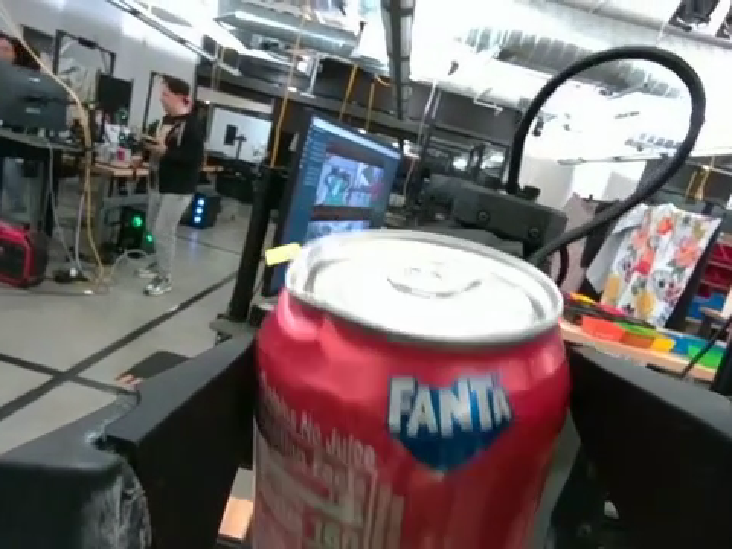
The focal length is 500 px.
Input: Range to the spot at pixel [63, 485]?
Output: 1.9 inches.
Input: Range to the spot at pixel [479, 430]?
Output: 3.1 inches.
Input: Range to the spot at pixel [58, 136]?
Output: 156.7 inches.
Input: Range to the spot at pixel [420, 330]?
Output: 3.2 inches.
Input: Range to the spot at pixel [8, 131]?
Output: 149.8 inches.
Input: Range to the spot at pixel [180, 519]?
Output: 2.9 inches.
